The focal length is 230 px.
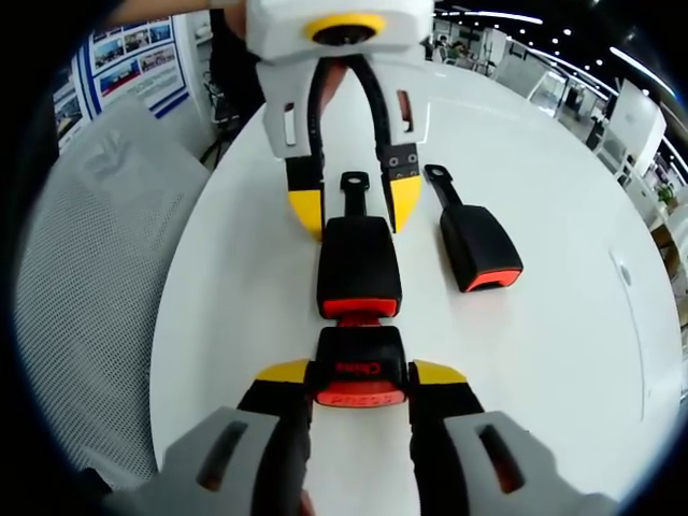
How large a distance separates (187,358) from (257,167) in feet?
0.742

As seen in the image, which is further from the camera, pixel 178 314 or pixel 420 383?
pixel 178 314

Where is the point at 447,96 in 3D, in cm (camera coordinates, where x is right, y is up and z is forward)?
(24.3, 42.4, 42.7)

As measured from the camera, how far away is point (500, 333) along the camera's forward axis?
0.136 metres

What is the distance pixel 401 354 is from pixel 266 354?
0.287 ft

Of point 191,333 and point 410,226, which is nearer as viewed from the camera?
point 191,333

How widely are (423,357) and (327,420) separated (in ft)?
0.238

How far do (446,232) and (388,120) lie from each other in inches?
3.85

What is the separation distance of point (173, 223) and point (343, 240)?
215 mm

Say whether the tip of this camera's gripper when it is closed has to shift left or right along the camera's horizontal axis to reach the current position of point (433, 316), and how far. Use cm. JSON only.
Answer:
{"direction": "right", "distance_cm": 5.2}

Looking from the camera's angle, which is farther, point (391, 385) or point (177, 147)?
point (177, 147)

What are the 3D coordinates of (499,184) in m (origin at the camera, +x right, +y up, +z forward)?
(0.181, 0.096, 0.226)

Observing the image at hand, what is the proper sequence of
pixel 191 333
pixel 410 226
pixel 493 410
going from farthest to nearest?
pixel 410 226 → pixel 191 333 → pixel 493 410

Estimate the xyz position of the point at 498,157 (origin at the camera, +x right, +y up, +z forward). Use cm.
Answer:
(21.8, 15.7, 26.2)

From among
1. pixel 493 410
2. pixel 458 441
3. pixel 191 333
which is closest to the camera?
pixel 458 441

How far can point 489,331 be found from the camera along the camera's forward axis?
0.452ft

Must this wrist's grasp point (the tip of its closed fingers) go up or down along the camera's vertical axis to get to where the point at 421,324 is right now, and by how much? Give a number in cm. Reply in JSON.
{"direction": "up", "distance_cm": 2.0}

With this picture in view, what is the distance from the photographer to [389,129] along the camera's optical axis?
11.4 centimetres

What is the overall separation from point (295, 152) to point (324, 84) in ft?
0.155

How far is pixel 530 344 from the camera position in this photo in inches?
5.04

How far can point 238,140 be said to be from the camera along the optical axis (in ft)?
0.987

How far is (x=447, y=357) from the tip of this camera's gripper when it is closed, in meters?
0.059

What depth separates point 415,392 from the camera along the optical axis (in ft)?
0.264

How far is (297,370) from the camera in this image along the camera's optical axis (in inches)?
3.65

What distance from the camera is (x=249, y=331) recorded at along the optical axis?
0.144 m

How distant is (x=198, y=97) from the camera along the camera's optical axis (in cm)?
133.0

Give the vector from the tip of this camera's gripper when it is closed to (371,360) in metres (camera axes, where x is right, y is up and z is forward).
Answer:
(0.006, 0.011, -0.016)
